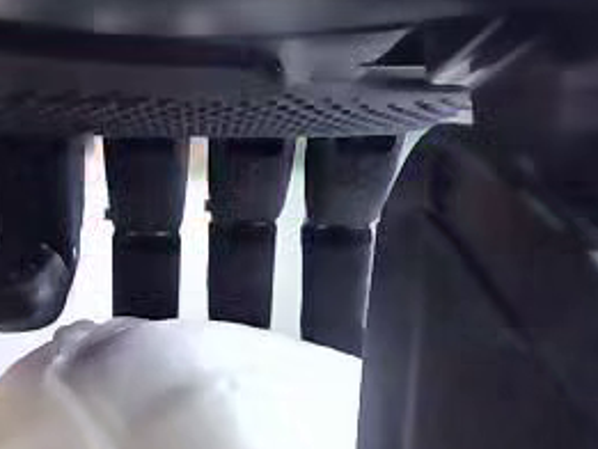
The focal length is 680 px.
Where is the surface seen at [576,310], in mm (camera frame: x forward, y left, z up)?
(48, -18, -6)

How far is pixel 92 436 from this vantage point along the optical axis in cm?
10.1

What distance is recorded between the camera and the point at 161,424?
0.099 metres

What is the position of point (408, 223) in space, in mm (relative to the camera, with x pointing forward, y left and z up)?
(63, -9, 0)

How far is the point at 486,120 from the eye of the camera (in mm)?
58

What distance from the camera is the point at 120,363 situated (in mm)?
108

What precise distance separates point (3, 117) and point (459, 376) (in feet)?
0.221

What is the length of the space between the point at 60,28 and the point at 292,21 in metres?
0.018

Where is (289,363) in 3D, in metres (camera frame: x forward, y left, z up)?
(0.109, 0.002, -0.022)

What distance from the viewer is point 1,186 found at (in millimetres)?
123

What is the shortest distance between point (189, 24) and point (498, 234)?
2.8cm

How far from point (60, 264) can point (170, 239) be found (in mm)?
28

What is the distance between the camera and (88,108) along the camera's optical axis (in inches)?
3.03

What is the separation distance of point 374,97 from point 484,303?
0.086 ft

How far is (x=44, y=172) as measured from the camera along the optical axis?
0.123 metres

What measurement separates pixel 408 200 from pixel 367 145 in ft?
0.212

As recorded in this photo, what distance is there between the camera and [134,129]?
9.1 cm

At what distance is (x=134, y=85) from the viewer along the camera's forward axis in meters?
0.061
